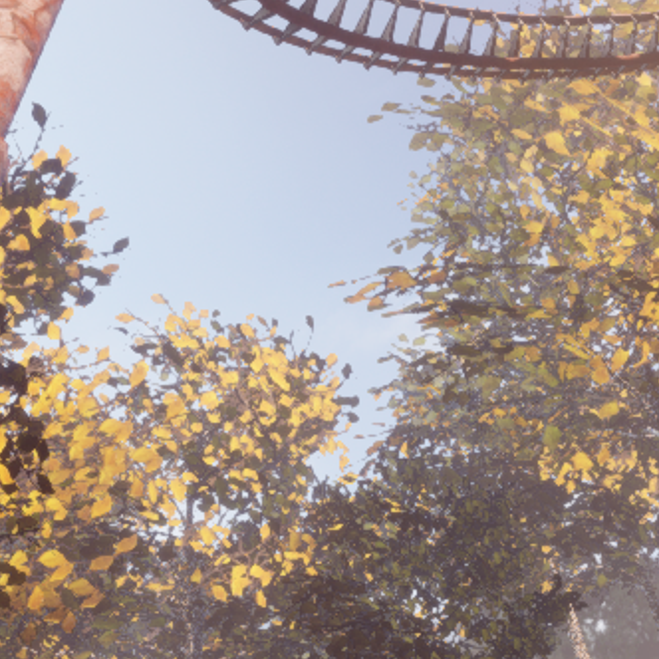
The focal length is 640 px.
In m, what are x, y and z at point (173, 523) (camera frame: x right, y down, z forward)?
(-7.60, 9.81, 36.06)

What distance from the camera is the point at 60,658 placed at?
42.1 m

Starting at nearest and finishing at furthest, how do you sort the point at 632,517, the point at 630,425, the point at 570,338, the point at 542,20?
the point at 542,20, the point at 570,338, the point at 632,517, the point at 630,425

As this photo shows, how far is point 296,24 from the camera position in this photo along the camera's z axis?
15.7m

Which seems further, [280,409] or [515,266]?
[280,409]

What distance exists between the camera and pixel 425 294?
108ft

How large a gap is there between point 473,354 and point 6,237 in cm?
2090

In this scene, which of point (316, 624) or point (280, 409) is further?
point (280, 409)

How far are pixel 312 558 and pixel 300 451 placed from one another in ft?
31.9

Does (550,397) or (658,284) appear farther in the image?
(550,397)

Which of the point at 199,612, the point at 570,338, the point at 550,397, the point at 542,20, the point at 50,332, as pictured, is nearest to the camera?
the point at 542,20

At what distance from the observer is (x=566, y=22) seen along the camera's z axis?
18.6 m

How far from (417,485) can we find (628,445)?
13510mm

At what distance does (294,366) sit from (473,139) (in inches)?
920

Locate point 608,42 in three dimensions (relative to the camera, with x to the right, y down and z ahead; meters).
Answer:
(9.37, -9.63, 19.23)

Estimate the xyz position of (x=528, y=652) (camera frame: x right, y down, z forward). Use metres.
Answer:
(8.90, 13.90, 27.99)

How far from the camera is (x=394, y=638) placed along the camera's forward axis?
29.6 metres

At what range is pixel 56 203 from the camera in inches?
1147

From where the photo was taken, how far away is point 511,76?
20.3m

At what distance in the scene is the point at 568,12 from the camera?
36.0m

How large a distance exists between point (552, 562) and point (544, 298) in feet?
99.9

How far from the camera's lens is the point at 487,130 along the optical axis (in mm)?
36415

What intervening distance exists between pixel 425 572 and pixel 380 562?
3.61 m
